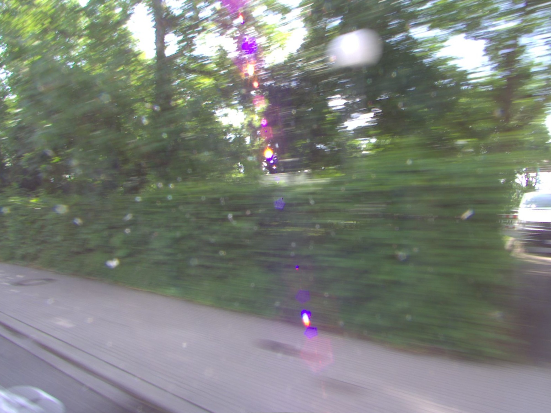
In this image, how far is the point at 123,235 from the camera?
726 cm

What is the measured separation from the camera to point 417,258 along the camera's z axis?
3608 mm

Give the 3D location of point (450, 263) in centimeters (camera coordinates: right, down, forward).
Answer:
(181, 57, 344)

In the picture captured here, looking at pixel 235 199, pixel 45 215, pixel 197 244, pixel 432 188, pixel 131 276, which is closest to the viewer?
pixel 432 188

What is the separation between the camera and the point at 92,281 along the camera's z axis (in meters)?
7.55

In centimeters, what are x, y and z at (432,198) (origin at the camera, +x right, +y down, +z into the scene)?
(165, -8, 353)

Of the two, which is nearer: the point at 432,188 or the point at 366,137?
the point at 432,188

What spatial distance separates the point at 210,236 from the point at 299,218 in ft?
6.12

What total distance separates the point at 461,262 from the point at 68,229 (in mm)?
8975

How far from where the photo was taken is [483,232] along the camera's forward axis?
11.0 feet

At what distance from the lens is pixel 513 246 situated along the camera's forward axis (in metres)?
3.38

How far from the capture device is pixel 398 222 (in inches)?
150

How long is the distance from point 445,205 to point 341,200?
119 cm

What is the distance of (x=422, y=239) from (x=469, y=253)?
0.46m

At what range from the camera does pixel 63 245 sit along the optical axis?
354 inches

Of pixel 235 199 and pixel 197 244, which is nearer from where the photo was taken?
pixel 235 199

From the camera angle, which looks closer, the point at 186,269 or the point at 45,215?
the point at 186,269

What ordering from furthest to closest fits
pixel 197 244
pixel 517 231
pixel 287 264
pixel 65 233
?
pixel 65 233
pixel 197 244
pixel 287 264
pixel 517 231

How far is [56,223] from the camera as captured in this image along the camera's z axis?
9237mm

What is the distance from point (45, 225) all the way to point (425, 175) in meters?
10.3

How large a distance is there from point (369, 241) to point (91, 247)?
7.53m

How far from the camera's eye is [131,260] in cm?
707

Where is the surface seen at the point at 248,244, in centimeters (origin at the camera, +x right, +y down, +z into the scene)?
(-42, 56, 525)
